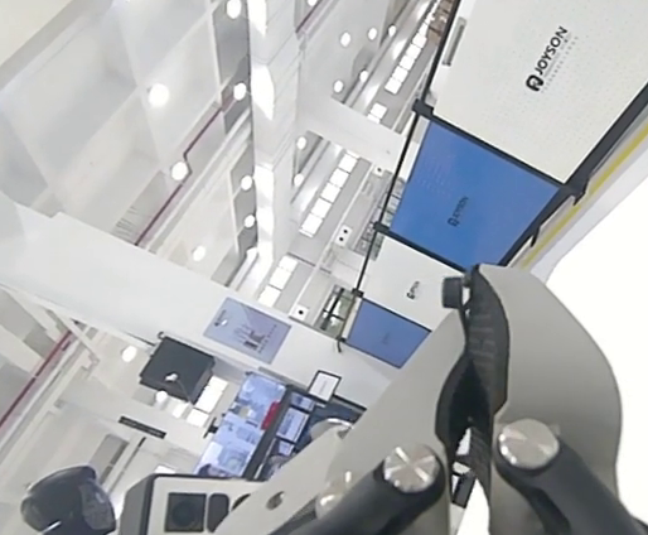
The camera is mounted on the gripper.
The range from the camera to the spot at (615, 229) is 21 inches.
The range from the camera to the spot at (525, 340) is 4 inches.
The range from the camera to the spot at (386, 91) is 264 inches.
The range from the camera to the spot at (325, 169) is 270 inches.
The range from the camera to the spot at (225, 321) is 188 inches.
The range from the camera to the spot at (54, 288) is 186 inches.
